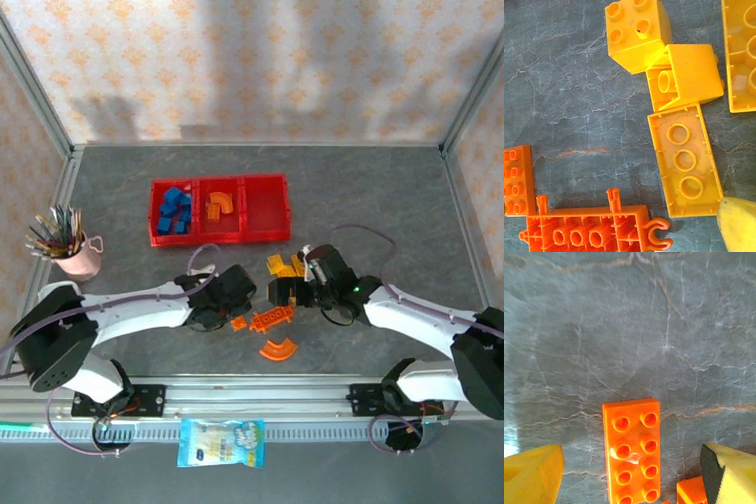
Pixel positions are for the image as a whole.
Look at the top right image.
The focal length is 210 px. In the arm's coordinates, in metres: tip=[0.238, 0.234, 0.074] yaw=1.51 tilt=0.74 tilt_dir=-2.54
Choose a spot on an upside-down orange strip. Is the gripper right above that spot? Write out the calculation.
Upside-down orange strip: at (592, 235)
Spot straight below the gripper: (654, 187)
Error right in the picture ≈ -0.035 m
Error up in the picture ≈ -0.031 m
Picture right, in the arm's axes = (cos(yaw), sin(yaw)) = (cos(1.51), sin(1.51)) = (0.061, 0.998)
Picture up, in the arm's axes = (-sin(yaw), cos(yaw)) = (-0.998, 0.061)
Move = error right × picture right + error up × picture up = -0.035 × (0.061, 0.998) + (-0.031) × (-0.998, 0.061) = (0.029, -0.037) m
Goal = tip + move = (0.238, 0.234) + (0.029, -0.037) = (0.267, 0.197) m
Distance to move = √(0.029² + (-0.037)²) = 0.047 m
Lined up (within 0.02 m)? 0.047 ≥ 0.02, so no
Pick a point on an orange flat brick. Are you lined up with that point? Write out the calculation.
Orange flat brick: at (518, 180)
Spot straight below the gripper: (654, 187)
Error right in the picture ≈ -0.124 m
Error up in the picture ≈ -0.002 m
Picture right, in the arm's axes = (cos(yaw), sin(yaw)) = (cos(1.51), sin(1.51)) = (0.061, 0.998)
Picture up, in the arm's axes = (-sin(yaw), cos(yaw)) = (-0.998, 0.061)
Move = error right × picture right + error up × picture up = -0.124 × (0.061, 0.998) + (-0.002) × (-0.998, 0.061) = (-0.006, -0.124) m
Goal = tip + move = (0.238, 0.234) + (-0.006, -0.124) = (0.232, 0.110) m
Distance to move = √((-0.006)² + (-0.124)²) = 0.124 m
Lined up (within 0.02 m)? 0.124 ≥ 0.02, so no
